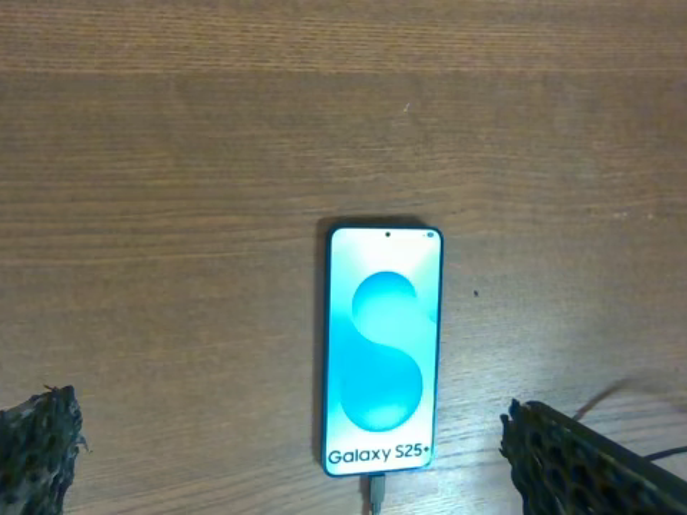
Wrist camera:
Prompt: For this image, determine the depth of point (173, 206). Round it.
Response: Approximately 26 centimeters.

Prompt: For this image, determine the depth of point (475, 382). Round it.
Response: Approximately 33 centimeters.

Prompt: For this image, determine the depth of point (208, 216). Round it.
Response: Approximately 27 centimeters.

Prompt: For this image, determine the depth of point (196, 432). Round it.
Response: Approximately 27 centimeters.

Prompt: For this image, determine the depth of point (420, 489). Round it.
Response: Approximately 32 centimeters.

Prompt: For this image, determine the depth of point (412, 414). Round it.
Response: Approximately 30 centimeters.

